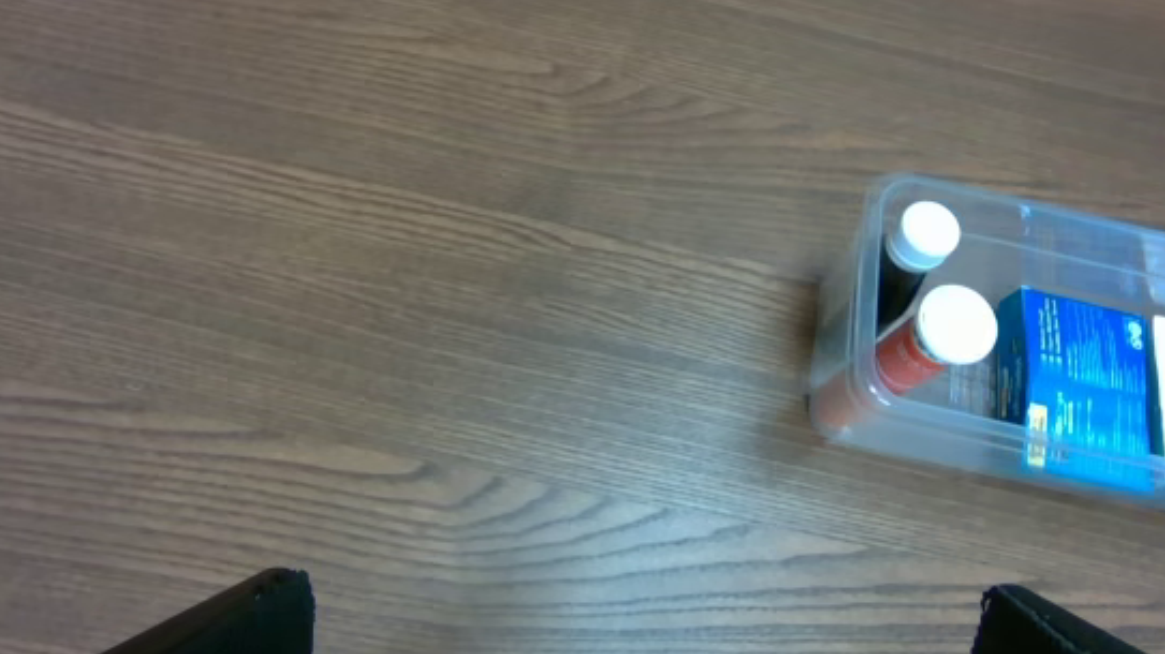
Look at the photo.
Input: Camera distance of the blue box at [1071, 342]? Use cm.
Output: About 41.7 cm
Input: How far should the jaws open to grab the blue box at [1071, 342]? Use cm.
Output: About 8.5 cm
